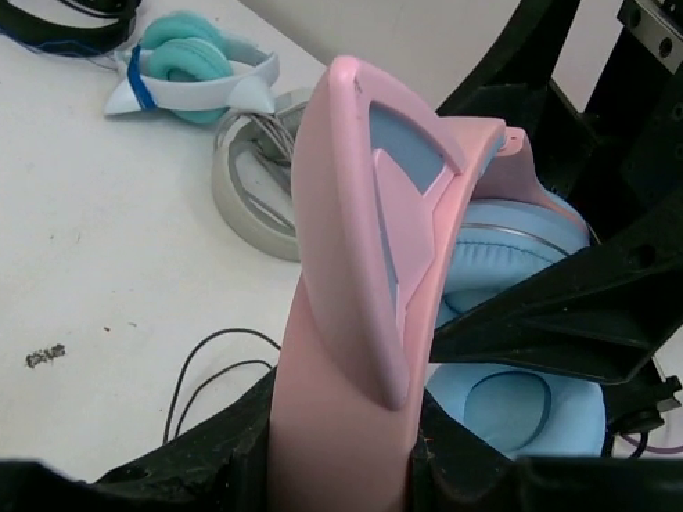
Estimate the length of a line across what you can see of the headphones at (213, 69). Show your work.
Real span: about 16.8 cm
Endpoints: (115, 59), (277, 76)
Span in pixels = sqrt((277 - 115)^2 + (76 - 59)^2) = 163 px
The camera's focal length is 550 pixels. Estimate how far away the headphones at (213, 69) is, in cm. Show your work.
Distance = focal length * real span / span in pixels = 550 * 16.8 / 163 = 56.7 cm
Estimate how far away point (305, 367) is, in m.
0.101
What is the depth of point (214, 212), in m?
0.552
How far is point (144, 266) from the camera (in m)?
0.489
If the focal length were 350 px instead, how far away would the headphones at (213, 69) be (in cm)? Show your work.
Distance = focal length * real span / span in pixels = 350 * 16.8 / 163 = 36.1 cm
